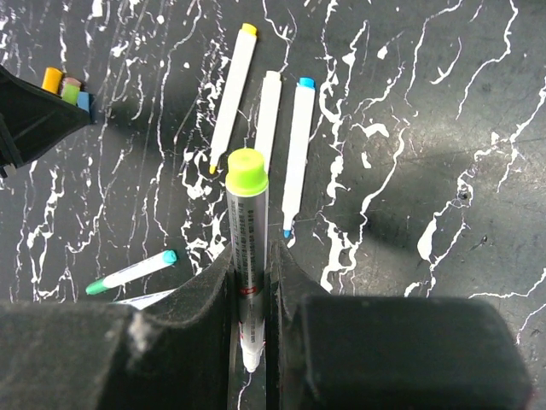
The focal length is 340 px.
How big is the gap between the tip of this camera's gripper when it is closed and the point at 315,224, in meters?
0.099

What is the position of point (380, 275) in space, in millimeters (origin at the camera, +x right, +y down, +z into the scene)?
(72, 45, 225)

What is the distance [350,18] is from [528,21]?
0.097 m

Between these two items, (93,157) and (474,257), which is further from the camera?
(93,157)

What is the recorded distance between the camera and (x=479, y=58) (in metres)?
0.189

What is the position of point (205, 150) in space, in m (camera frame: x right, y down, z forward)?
(-0.056, -0.047, 0.275)

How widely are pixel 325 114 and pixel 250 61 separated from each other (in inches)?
2.80

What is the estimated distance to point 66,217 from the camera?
14.19 inches

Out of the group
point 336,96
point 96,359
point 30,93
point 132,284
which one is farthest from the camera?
point 132,284

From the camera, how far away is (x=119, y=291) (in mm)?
336

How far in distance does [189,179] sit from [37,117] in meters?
0.126

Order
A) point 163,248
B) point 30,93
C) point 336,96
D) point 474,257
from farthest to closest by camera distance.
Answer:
1. point 163,248
2. point 30,93
3. point 336,96
4. point 474,257

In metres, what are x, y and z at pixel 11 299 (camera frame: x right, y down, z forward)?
(-0.336, 0.117, 0.426)

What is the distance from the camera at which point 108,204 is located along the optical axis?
12.98 inches

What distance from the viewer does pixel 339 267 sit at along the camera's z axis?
0.237 metres

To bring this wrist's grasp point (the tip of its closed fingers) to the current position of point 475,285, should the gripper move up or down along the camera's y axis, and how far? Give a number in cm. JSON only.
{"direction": "down", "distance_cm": 3.0}

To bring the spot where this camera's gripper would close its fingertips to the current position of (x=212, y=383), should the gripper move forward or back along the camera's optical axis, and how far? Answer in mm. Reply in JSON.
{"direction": "back", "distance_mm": 84}

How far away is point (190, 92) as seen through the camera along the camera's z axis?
275 millimetres

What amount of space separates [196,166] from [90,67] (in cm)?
15.8

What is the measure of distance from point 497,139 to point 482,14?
0.071 metres

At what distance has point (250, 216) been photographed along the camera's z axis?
90mm

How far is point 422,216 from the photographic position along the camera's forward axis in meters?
0.210

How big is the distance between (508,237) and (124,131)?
313 mm

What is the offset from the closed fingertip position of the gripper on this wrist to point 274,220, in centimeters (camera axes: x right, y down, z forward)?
(0.9, -0.7, 10.5)

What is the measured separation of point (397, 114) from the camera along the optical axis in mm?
210

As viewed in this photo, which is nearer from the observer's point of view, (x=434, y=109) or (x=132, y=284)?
(x=434, y=109)
